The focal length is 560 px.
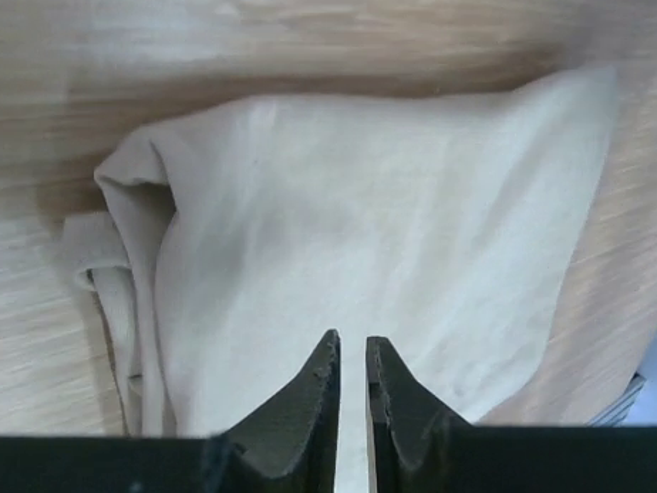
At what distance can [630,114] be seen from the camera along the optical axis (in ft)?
1.078

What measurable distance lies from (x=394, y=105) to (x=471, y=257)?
92mm

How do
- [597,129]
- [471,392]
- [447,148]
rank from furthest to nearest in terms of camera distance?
1. [471,392]
2. [597,129]
3. [447,148]

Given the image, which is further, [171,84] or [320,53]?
[320,53]

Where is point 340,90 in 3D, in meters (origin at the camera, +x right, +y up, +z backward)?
(0.004, 0.053, -0.191)

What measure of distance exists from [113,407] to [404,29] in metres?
0.166

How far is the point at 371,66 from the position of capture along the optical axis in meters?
0.194

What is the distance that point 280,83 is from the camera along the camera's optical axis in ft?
0.577

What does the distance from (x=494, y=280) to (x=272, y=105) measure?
16.0 centimetres

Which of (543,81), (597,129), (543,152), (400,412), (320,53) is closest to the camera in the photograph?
(400,412)

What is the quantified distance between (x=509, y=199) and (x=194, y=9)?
0.160 meters

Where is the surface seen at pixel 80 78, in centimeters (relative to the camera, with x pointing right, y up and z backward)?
(-6.0, 4.1, -14.2)

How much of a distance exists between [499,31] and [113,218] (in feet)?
0.542

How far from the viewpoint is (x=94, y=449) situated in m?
0.034

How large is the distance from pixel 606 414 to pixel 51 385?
713 mm

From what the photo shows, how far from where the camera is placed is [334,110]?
6.83 inches

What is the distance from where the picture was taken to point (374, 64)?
0.636 feet

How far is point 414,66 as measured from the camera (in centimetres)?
20.6

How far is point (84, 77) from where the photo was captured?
0.467 ft

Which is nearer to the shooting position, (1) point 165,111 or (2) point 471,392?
(1) point 165,111

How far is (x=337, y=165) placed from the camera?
0.181 metres

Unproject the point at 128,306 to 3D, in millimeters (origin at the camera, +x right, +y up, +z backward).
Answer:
(-59, -18, -169)
